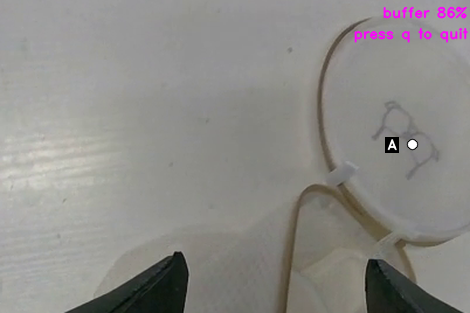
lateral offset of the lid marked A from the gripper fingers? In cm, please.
9.1 cm to the right
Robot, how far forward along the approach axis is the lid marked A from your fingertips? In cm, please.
17.1 cm
